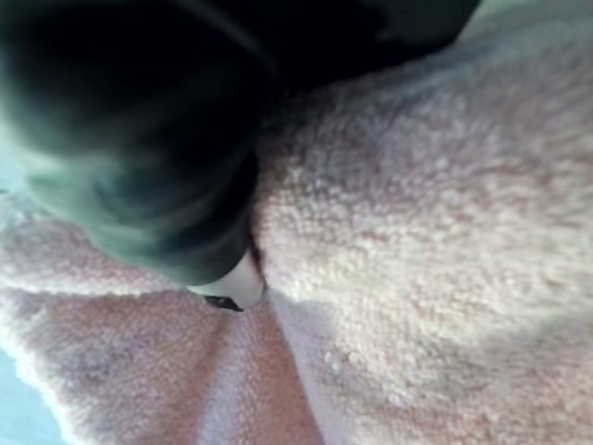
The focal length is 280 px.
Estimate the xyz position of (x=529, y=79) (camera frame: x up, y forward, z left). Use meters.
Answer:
(0.038, 0.066, -0.058)

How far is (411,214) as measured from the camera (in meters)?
0.081

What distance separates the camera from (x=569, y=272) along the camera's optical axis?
73 mm

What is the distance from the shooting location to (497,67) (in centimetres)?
6.9

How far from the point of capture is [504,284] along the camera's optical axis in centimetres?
8.1

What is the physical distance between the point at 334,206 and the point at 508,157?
4.6 cm

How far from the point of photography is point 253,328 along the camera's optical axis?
10.4cm

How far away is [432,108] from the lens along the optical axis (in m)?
0.076

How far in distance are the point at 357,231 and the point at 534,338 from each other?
6.5 cm

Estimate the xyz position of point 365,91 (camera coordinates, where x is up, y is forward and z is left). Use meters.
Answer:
(0.043, 0.083, -0.023)

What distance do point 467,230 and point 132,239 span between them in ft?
0.308

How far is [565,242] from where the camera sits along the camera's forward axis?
71 mm

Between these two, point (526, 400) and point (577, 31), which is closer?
point (577, 31)

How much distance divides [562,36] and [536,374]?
9.6 cm

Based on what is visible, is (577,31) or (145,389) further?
(145,389)

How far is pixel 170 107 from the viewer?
4.6 cm

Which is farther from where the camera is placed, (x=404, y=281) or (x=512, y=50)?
(x=404, y=281)

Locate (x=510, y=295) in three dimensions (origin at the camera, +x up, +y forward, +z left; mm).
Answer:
(-18, 82, -66)

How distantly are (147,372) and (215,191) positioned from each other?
68 mm

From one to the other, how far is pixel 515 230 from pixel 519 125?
2.7 cm

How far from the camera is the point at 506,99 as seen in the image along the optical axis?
0.069m
